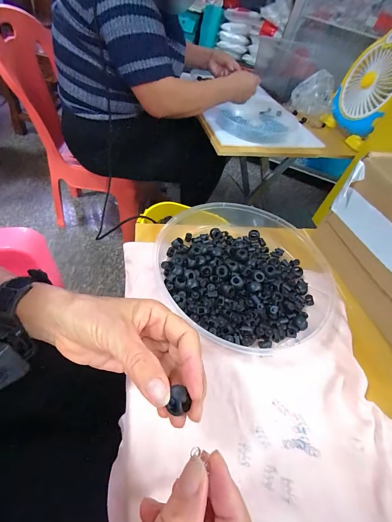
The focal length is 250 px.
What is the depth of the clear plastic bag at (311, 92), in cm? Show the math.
Edges: (319, 70), (319, 116)
Actual size ~ 15.4 cm
Size in pixels = 116 - 70 = 46 px
Depth = focal length * actual size / size in pixels = 250 * 15.4 / 46 = 83.7 cm
